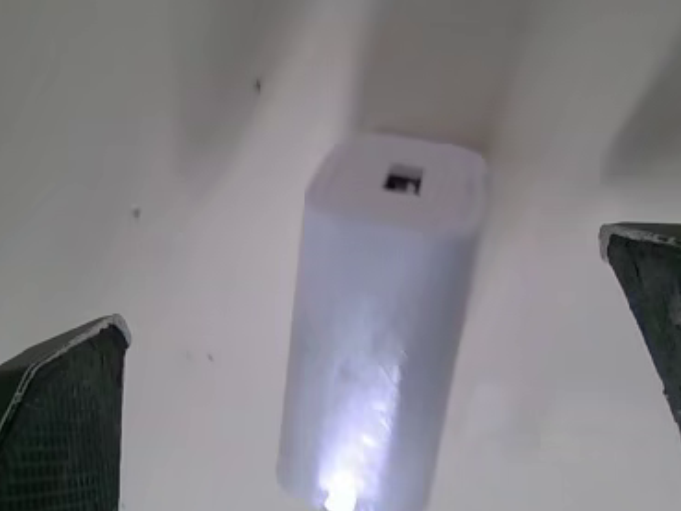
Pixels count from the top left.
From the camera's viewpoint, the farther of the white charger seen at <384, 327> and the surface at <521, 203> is the surface at <521, 203>.
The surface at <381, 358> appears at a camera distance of 94 mm.
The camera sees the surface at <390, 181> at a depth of 96 mm.
